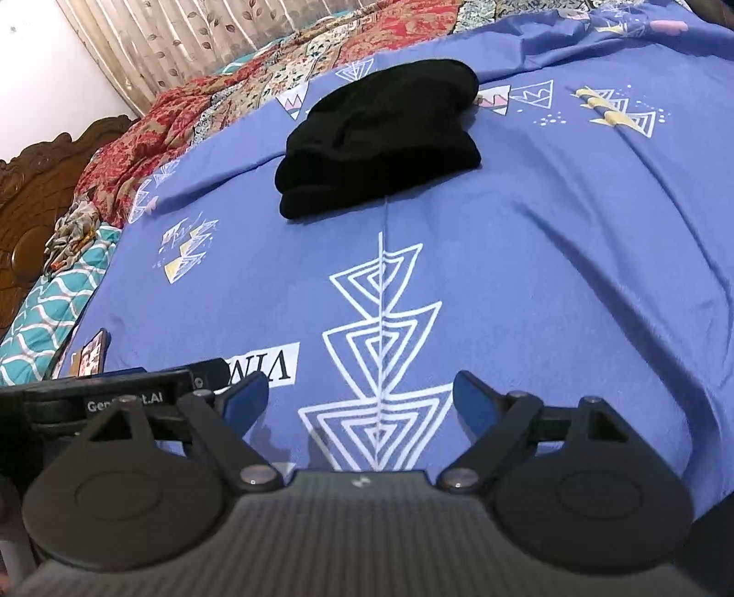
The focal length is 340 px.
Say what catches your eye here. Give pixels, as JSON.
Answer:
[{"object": "teal quilt", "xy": [50, 312]}, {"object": "curtain", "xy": [206, 41]}, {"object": "carved wooden headboard", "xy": [27, 197]}]

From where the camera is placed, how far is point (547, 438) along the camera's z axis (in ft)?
0.261

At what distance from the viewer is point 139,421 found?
0.223 ft

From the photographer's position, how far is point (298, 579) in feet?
0.111

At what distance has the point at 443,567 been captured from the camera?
0.117 ft

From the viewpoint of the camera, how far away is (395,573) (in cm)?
3.5

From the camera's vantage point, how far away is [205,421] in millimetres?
74

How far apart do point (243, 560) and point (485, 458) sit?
0.164 ft

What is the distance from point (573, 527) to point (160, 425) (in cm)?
9.6

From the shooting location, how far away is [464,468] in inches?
2.33

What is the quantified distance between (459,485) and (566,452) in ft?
0.084

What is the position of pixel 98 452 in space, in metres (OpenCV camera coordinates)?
(-0.056, 0.033, 0.051)

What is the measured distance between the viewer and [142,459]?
53 millimetres

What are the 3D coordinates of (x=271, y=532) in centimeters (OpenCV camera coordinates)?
(-1.4, 3.6, 4.2)
